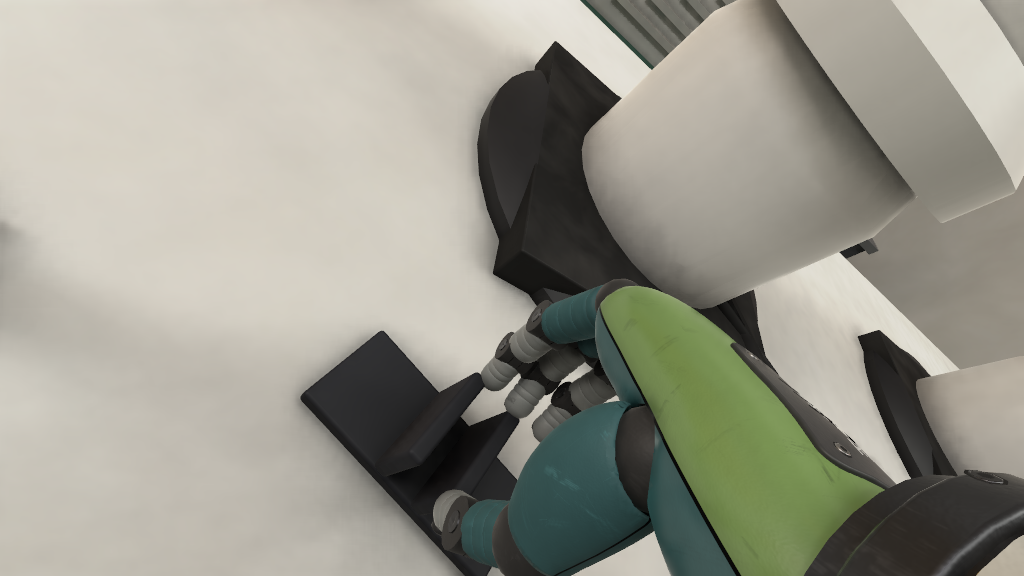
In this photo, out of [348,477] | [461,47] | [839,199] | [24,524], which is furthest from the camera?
[461,47]

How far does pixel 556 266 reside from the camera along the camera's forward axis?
294mm

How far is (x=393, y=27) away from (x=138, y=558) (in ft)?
1.219

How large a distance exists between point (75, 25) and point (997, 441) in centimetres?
105.8

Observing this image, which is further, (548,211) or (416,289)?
(548,211)

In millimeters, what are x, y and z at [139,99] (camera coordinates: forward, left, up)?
(212, 180, 91)

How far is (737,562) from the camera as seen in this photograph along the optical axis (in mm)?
65

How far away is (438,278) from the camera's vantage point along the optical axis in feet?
0.900

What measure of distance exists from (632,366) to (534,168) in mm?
251

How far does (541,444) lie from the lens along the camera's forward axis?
0.108m

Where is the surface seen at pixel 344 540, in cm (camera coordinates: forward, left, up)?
(18.4, 7.0, -10.6)

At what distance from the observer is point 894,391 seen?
0.690 meters

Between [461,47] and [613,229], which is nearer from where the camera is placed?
[613,229]

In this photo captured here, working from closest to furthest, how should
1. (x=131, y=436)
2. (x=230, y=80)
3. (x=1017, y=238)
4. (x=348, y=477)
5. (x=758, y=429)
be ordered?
(x=758, y=429)
(x=131, y=436)
(x=348, y=477)
(x=230, y=80)
(x=1017, y=238)

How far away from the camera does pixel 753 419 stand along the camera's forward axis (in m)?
0.079

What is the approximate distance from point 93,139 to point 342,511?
196 mm

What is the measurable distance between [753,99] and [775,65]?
0.88 inches

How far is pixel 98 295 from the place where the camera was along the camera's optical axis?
170 millimetres

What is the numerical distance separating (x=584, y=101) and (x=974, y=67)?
0.923 ft

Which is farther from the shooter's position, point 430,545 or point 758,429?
point 430,545

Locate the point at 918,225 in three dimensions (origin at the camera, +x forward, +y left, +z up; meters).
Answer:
(2.678, -2.486, 0.382)

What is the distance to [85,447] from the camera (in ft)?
0.494

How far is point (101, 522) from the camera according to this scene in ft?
0.477
